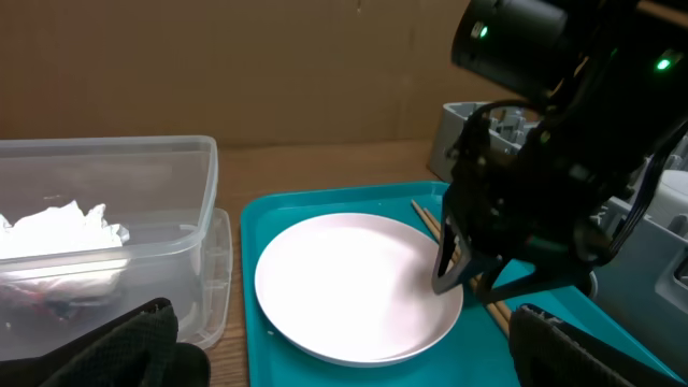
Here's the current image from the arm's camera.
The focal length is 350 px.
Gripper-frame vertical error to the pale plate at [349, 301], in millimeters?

Down by 151 millimeters.

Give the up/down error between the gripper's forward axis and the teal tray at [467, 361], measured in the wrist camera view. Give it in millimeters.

Down by 165 millimeters.

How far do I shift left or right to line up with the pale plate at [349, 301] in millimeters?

Right by 5 millimeters.

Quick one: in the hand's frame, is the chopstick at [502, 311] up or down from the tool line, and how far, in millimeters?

Down by 159 millimeters.

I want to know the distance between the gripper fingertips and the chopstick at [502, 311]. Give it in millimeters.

269 millimeters.

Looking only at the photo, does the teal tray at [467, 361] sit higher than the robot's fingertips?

No.

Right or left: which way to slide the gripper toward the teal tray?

Right.

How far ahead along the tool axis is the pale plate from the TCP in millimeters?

168 millimeters.

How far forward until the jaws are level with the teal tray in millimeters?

116 millimeters.

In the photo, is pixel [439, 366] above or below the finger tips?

Below.

